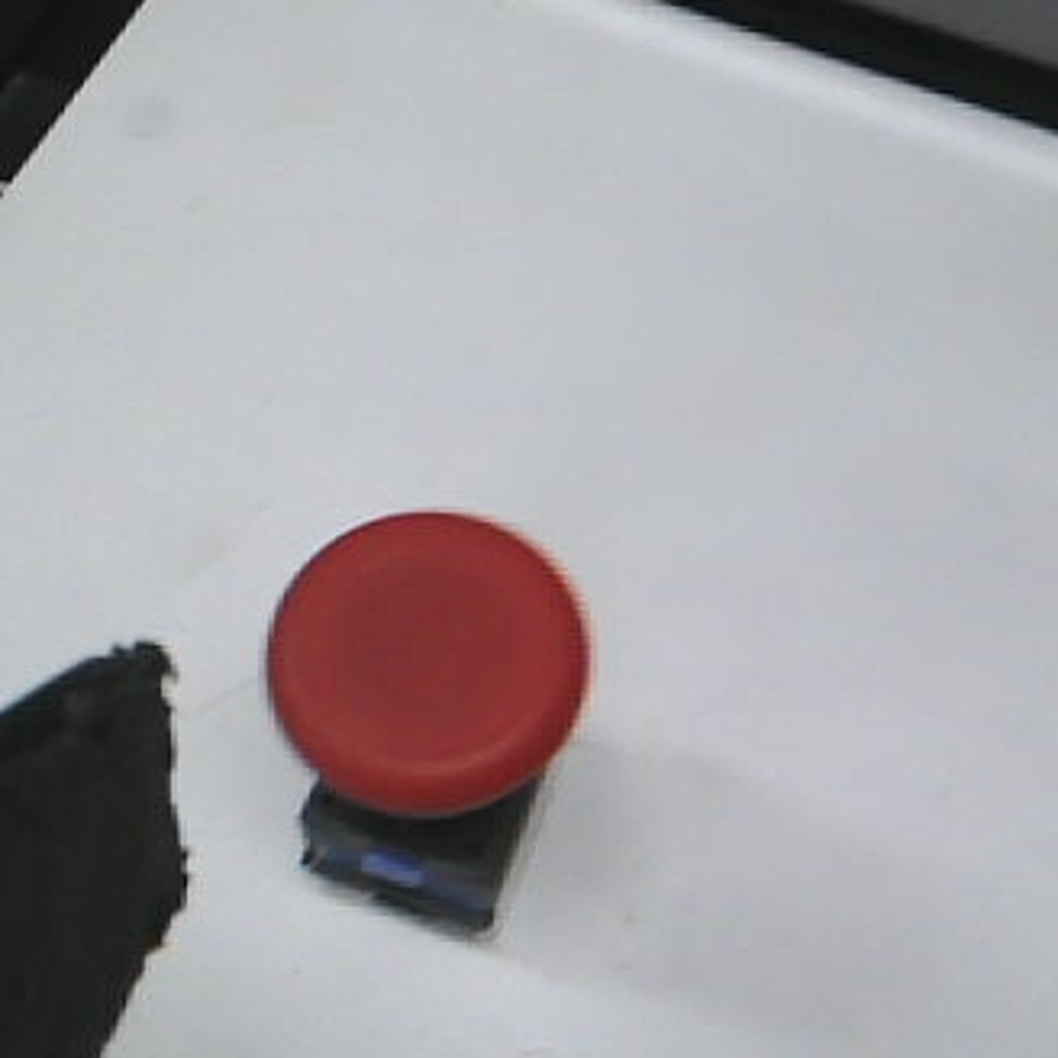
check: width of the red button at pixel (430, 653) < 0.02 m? No
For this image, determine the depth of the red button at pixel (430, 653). Approx. 190 mm
